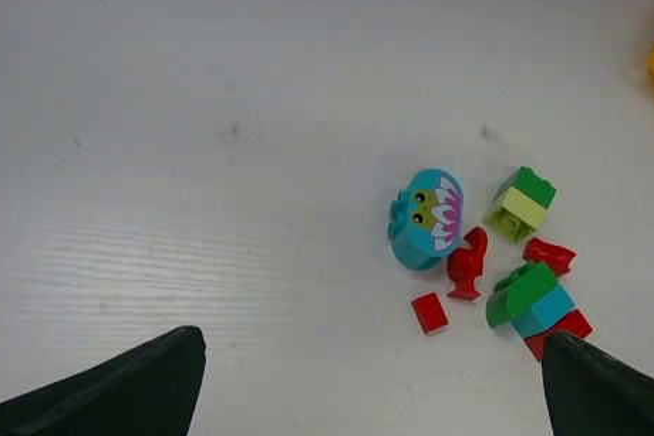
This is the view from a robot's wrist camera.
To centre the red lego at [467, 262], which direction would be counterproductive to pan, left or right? left
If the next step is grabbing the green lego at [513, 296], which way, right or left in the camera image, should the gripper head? right
